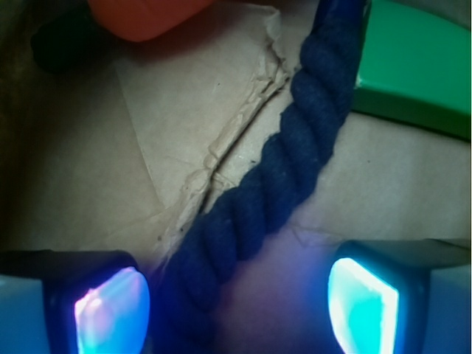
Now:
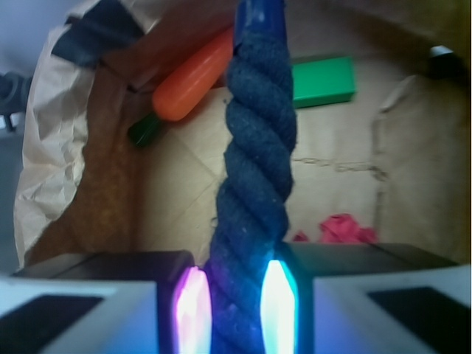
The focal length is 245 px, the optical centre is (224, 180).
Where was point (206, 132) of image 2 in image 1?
[182, 98]
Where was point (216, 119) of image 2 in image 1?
[213, 78]
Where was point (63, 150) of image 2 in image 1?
out of view
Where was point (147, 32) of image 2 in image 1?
out of view
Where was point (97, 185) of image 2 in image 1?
out of view
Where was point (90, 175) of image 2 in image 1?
out of view
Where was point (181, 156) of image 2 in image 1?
[112, 131]
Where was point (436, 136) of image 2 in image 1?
out of view
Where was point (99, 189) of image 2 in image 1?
out of view
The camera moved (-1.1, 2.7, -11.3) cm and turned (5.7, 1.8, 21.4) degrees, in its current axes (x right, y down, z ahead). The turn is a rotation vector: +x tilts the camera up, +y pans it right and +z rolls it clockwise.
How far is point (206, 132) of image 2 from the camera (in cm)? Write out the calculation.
Match in image 1: (182, 98)
Lens distortion: small
Corrected for the turn = (182, 98) rotated by (-5.7, -1.8, -21.4) degrees = (153, 145)
Shift in x = 153 − 206 = -53 px
Pixels from centre = 153 − 224 = -71 px
Depth = (focal length × move right − pixels from centre × move ahead) / shift = (245 × (-1.1) − (-71) × (-11.3)) / (-53) = (-269.5 − 802.3) / (-53) = -1071.8 / (-53) = 20.2 cm
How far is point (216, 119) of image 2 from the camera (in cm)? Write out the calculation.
Match in image 1: (213, 78)
Lens distortion: small
Corrected for the turn = (213, 78) rotated by (-5.7, -1.8, -21.4) degrees = (175, 117)
Shift in x = 175 − 216 = -41 px
Pixels from centre = 175 − 224 = -49 px
Depth = (focal length × move right − pixels from centre × move ahead) / shift = (245 × (-1.1) − (-49) × (-11.3)) / (-41) = (-269.5 − 553.7) / (-41) = -823.2 / (-41) = 20.1 cm
